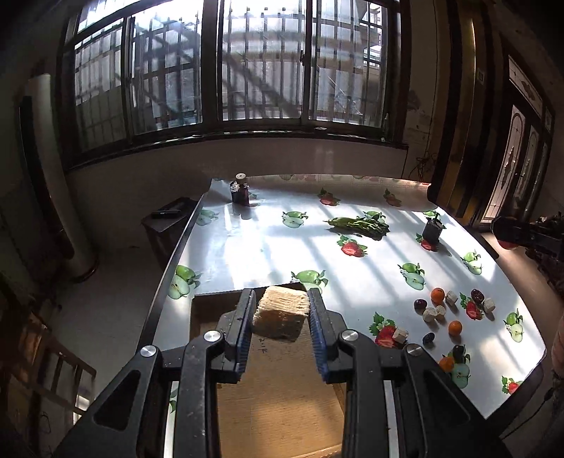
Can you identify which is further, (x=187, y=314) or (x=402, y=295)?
(x=402, y=295)

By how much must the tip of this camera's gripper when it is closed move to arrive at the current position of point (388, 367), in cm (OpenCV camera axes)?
(3.9, 1.2, -7.1)

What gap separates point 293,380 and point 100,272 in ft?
6.158

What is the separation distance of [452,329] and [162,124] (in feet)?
5.781

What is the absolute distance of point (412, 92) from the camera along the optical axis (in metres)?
1.051

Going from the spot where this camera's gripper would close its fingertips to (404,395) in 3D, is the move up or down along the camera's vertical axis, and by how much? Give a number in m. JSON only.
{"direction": "down", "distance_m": 0.018}

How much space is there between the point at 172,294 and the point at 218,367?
0.361 meters

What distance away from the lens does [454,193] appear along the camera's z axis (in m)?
1.146

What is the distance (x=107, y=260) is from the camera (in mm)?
1464

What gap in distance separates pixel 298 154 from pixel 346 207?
0.733 meters

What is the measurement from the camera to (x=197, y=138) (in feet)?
3.815

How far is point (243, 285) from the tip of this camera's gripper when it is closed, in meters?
0.313

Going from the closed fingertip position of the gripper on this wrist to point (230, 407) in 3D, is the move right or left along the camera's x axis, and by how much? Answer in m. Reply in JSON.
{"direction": "left", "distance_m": 0.071}

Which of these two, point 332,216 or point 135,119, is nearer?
point 332,216

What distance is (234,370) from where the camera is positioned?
67 millimetres

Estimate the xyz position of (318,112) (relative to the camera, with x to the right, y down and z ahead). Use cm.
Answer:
(25.1, -82.8, 125.2)

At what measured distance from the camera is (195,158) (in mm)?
1224

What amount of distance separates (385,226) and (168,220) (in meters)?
1.084

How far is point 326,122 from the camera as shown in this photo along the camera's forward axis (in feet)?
4.197

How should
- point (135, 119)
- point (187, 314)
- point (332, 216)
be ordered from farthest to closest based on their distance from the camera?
1. point (135, 119)
2. point (332, 216)
3. point (187, 314)

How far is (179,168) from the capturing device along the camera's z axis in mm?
1245

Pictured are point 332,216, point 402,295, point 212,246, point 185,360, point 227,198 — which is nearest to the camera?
point 185,360

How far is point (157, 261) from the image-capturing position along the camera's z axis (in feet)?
4.879

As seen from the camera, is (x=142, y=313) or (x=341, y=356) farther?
(x=142, y=313)

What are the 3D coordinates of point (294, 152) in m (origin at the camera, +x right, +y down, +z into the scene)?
(0.083, -0.532, 1.276)

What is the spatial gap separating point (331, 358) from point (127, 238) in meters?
1.952

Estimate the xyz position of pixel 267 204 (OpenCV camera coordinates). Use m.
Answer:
(-0.042, -0.105, 0.695)
